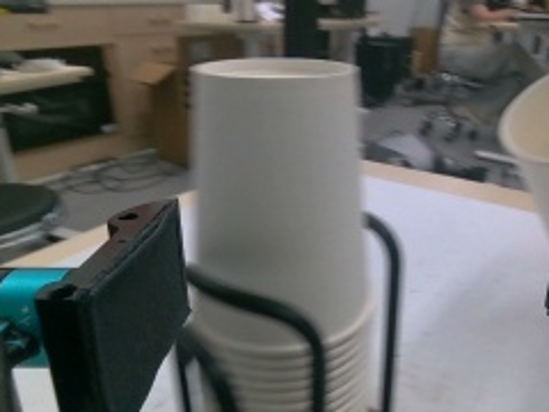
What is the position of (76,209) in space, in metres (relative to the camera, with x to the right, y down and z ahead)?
(-0.839, 0.017, 2.216)

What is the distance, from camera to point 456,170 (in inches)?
91.50

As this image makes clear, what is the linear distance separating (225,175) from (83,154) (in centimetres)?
276.4

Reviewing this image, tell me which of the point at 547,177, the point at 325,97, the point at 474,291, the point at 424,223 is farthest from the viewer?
the point at 424,223

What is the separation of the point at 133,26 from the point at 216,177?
115.18 inches

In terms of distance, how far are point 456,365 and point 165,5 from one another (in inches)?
117.63

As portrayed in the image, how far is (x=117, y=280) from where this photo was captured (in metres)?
0.08

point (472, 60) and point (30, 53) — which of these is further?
point (472, 60)

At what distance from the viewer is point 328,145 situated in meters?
0.16

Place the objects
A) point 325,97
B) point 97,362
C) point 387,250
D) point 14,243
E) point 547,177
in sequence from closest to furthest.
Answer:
point 97,362, point 325,97, point 387,250, point 547,177, point 14,243

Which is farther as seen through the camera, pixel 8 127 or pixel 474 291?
pixel 8 127

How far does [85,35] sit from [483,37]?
228.6cm

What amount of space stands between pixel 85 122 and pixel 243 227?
2.81 metres

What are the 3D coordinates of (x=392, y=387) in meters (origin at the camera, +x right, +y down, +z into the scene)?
(0.056, 0.087, 0.230)

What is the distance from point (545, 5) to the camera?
1556 mm

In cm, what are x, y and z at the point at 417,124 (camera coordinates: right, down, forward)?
(96.5, -54.6, 328.4)

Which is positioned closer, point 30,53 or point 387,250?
point 387,250

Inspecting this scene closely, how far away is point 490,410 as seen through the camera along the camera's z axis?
272mm

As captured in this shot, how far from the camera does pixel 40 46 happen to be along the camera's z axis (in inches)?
98.81

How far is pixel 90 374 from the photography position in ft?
0.23

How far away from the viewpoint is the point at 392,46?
3687 millimetres

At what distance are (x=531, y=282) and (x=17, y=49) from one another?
2.59 metres

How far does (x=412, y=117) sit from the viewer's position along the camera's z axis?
3.47 m
